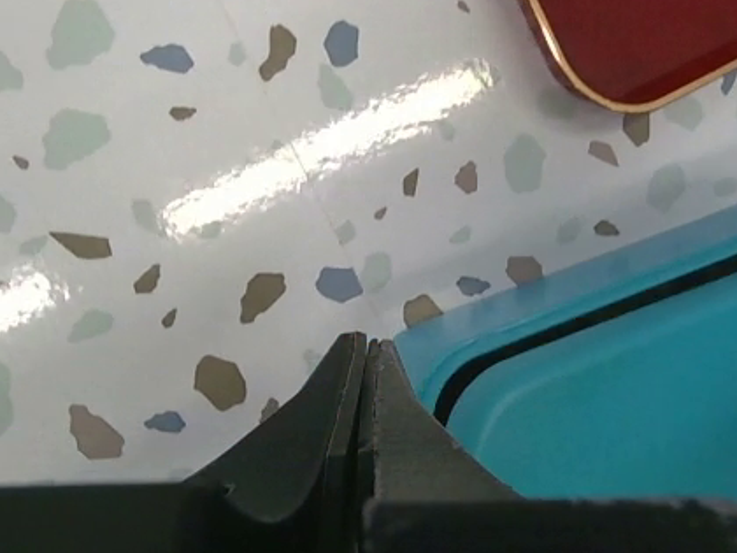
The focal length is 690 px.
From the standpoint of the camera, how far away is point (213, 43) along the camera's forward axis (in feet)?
0.728

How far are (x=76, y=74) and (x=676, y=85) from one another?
204 millimetres

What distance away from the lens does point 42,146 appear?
0.701 ft

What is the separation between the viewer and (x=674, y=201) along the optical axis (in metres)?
0.253

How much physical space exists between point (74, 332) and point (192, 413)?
44mm

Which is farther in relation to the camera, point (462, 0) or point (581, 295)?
point (462, 0)

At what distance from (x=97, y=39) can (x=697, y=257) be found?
0.641 ft

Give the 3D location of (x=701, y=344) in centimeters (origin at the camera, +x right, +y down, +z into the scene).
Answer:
(8.5, 1.8, 17.1)

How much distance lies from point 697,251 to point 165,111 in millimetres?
170

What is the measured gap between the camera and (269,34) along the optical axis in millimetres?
225

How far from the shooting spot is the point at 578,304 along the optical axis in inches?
7.17

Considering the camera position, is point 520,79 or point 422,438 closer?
point 422,438

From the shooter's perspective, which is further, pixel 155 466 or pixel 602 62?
pixel 602 62

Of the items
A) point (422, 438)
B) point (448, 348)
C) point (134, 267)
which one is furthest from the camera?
point (134, 267)

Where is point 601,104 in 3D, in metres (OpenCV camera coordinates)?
(0.078, -0.058, 0.223)

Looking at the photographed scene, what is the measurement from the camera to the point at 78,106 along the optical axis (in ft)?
0.706

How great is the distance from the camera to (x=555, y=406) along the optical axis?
16.3 centimetres

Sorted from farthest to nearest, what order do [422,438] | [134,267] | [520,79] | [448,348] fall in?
[520,79]
[134,267]
[448,348]
[422,438]

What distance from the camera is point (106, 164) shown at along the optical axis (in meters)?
0.217

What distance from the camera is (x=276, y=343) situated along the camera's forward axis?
22.8 cm

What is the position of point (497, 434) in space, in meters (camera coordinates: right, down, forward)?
(0.030, 0.037, 0.161)

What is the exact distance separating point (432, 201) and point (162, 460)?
4.81 inches

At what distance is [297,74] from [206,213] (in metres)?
0.055
